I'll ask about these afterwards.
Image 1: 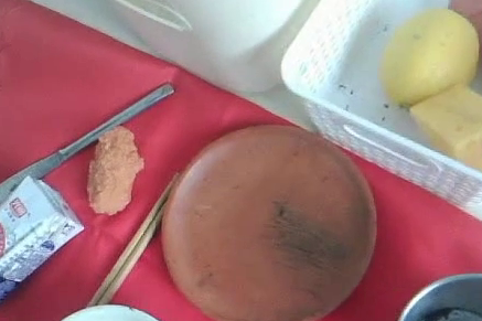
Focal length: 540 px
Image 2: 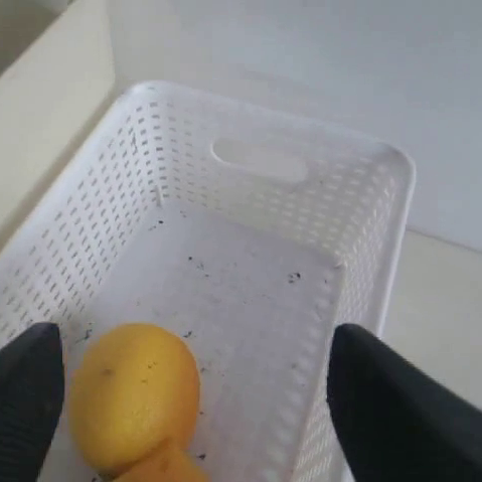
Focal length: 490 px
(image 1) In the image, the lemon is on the right.
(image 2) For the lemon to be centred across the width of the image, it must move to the right.
